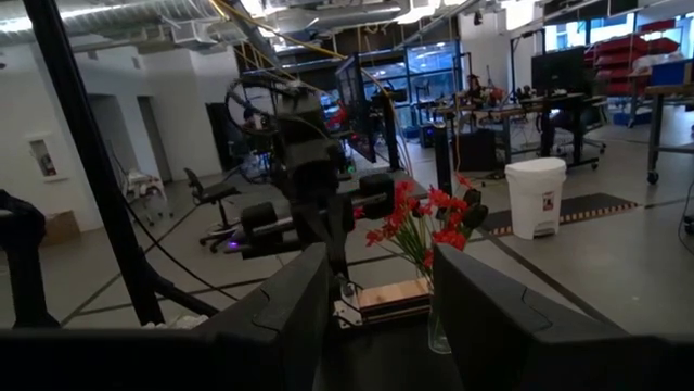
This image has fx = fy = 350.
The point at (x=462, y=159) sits 533cm from the camera.
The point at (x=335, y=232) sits 40cm from the camera.
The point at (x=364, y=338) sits 78cm from the camera.
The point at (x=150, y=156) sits 581cm from the camera.
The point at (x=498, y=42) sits 575cm from the camera.
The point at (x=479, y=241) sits 310cm from the camera.
